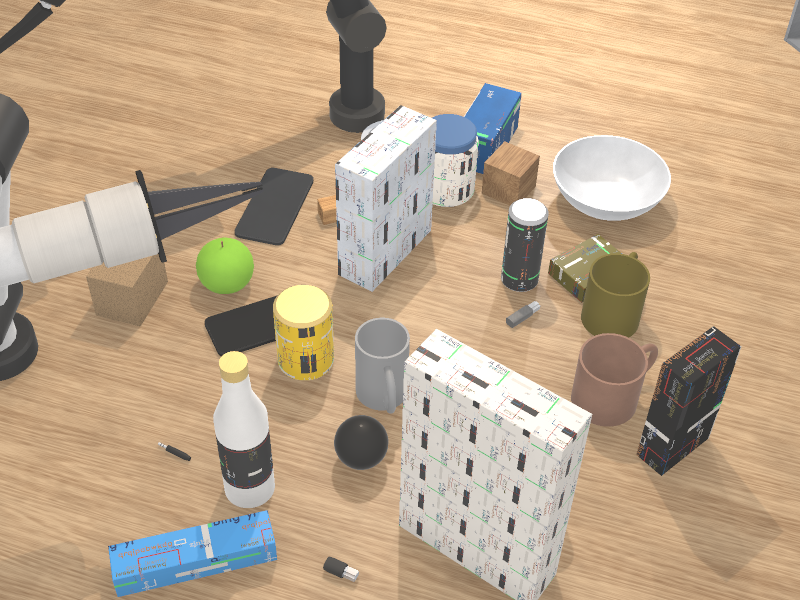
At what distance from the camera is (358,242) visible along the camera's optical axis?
5.104ft

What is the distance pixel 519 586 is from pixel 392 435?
0.27 meters

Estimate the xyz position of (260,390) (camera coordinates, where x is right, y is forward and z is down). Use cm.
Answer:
(-17.9, 148.4, 11.6)

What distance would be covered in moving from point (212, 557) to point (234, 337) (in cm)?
35.1

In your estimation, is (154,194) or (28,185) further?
(28,185)

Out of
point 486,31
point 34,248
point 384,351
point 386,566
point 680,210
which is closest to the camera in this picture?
point 34,248

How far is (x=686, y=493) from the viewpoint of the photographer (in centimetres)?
138.8

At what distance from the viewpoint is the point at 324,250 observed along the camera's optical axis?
5.458 ft

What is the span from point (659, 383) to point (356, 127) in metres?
0.73

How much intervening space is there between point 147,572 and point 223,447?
157 mm

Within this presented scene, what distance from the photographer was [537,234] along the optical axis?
5.027ft

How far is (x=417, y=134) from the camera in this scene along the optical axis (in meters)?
1.52

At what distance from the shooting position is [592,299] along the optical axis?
1.52m

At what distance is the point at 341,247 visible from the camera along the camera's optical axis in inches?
62.39

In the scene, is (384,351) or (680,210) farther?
(680,210)

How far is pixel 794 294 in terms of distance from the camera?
1.62m

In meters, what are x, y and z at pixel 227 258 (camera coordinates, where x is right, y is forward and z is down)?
(-0.232, 1.551, -0.056)

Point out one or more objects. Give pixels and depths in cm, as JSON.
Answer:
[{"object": "box", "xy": [687, 399], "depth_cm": 129.9}, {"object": "jar", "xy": [454, 160], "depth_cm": 166.0}]
